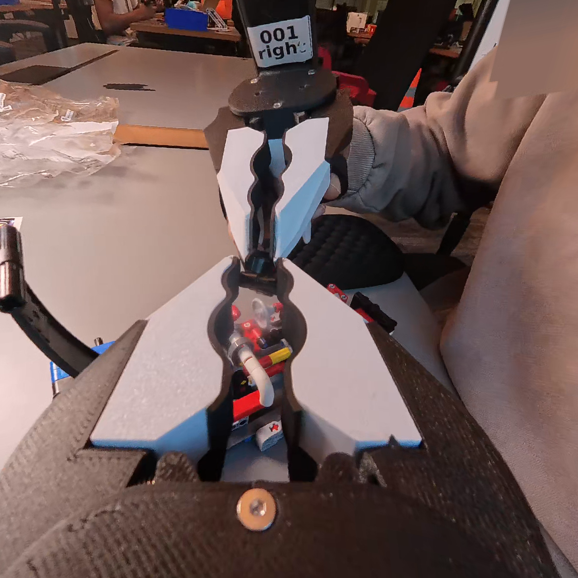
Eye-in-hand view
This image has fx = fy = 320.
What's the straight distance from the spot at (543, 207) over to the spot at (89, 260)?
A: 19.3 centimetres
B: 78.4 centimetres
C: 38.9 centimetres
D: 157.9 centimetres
C
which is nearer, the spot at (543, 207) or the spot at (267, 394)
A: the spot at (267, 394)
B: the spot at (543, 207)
A
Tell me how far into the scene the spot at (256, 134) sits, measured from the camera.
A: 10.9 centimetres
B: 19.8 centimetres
B
